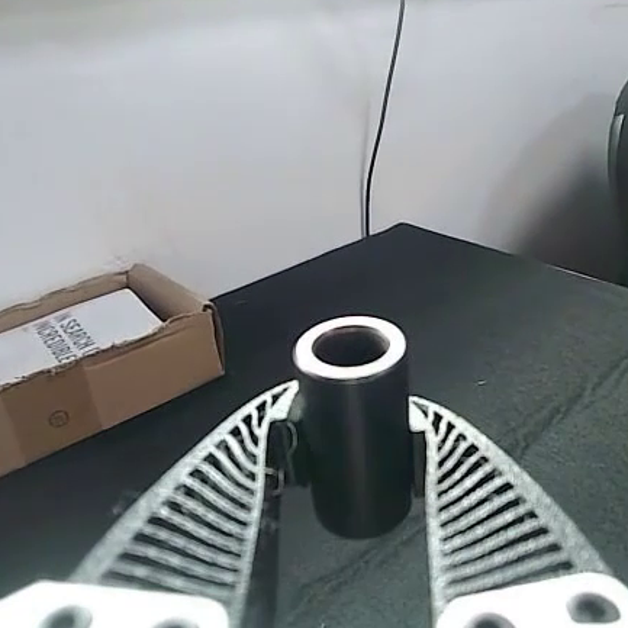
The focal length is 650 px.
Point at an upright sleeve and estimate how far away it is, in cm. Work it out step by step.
Pixel: (351, 459)
Endpoints: (341, 317), (355, 539)
Apparent size = sqrt((355 - 341)^2 + (539 - 317)^2) = 222 px
Physical size: about 4.3 cm
Distance from the camera = focal length * physical size / apparent size = 650 * 4.3 / 222 = 12.6 cm
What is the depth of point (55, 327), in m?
0.436
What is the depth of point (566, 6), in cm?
73.5
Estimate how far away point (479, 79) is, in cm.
68.8
